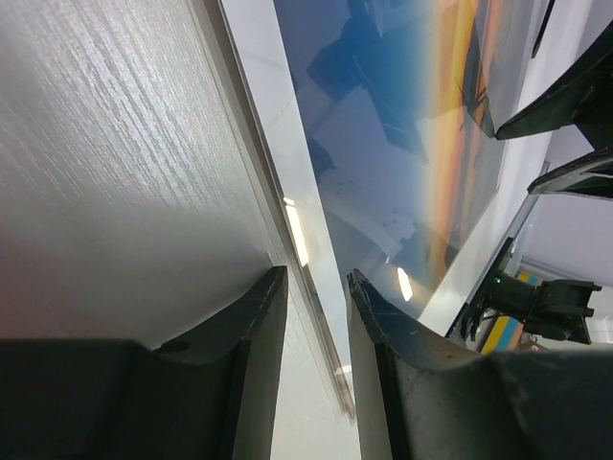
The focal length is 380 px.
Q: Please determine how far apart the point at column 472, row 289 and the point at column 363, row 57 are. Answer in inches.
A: Going straight from the point at column 472, row 289 to the point at column 363, row 57 covers 19.0in.
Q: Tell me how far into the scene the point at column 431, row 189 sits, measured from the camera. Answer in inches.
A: The point at column 431, row 189 has a depth from the camera of 9.8in.
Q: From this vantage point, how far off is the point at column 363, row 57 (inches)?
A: The camera sees the point at column 363, row 57 at a depth of 5.5in.
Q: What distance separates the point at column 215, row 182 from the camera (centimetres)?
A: The point at column 215, row 182 appears at a camera distance of 10.9cm.
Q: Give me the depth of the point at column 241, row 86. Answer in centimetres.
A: The point at column 241, row 86 is at a depth of 10.4cm.
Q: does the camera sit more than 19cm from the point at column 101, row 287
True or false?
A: false
